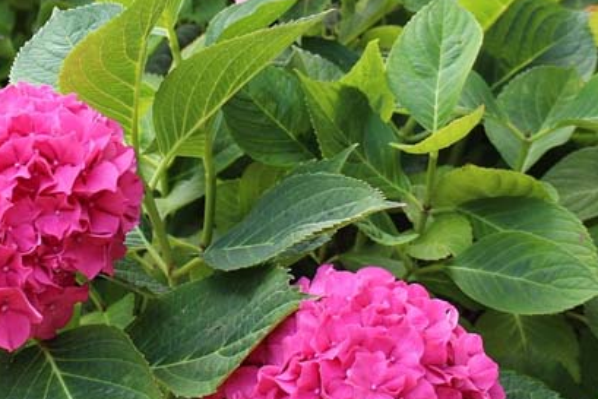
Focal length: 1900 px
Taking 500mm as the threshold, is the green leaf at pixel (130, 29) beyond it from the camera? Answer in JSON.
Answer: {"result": true}
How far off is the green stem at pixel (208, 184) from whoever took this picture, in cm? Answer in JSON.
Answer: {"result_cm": 103.3}
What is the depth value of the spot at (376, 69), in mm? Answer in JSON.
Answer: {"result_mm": 1054}
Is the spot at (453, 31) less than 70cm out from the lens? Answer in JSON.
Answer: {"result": false}
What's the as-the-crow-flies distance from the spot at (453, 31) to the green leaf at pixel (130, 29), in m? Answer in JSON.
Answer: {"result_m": 0.208}
